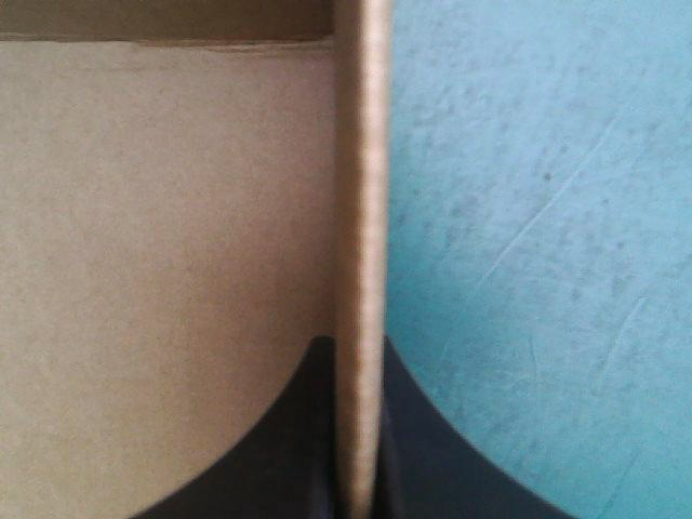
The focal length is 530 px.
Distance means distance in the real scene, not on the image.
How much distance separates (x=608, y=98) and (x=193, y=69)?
12.9 cm

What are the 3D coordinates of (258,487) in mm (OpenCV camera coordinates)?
(-10, 31, 65)

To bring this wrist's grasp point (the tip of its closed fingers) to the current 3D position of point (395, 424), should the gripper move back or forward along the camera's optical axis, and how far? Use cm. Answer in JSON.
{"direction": "back", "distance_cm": 3.9}

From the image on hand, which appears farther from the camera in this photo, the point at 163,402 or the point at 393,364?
the point at 163,402

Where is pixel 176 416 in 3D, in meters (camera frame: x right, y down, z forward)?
(-0.056, 0.060, 0.178)

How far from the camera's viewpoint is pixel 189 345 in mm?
176

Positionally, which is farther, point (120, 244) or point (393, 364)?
point (120, 244)

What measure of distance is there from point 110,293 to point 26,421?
0.05m

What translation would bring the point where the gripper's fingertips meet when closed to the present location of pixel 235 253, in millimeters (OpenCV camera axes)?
(-37, -26, 50)

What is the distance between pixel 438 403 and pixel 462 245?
0.174ft

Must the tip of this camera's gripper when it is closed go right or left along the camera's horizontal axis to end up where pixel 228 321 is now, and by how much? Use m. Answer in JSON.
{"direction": "left", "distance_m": 0.039}

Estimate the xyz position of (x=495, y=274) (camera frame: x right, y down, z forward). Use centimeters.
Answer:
(4.9, 1.3, 17.3)

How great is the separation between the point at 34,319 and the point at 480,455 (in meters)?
0.16

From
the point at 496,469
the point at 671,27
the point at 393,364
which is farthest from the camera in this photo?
the point at 671,27

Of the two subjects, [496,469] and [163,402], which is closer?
[496,469]

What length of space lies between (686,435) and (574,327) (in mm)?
49

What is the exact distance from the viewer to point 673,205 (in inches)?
6.59

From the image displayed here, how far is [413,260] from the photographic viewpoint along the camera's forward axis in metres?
0.17

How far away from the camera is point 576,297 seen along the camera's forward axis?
172 mm

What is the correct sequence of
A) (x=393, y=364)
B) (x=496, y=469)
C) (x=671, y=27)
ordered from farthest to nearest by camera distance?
1. (x=671, y=27)
2. (x=393, y=364)
3. (x=496, y=469)

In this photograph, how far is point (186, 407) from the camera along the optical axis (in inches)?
6.99

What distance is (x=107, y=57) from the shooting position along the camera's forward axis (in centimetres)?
16.9

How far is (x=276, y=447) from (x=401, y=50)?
0.13 meters

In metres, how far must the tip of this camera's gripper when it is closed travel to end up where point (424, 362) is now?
0.06

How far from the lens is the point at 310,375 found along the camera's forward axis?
0.323 feet

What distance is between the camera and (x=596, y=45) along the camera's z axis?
166 mm

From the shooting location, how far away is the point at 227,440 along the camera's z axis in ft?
0.58
